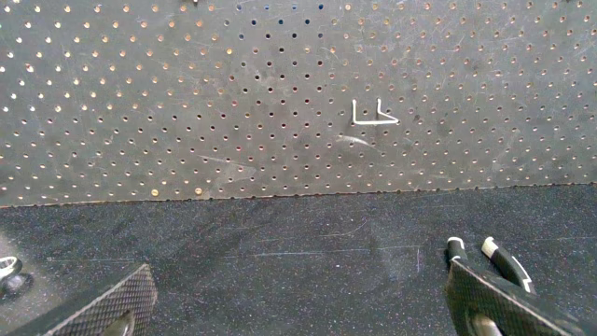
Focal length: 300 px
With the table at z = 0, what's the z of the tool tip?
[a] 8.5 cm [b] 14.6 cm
b
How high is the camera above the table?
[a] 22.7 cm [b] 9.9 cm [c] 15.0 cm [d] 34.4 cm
a
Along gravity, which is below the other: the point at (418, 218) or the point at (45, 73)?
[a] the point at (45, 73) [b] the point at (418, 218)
b
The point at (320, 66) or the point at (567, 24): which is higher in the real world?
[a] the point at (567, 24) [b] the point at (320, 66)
a
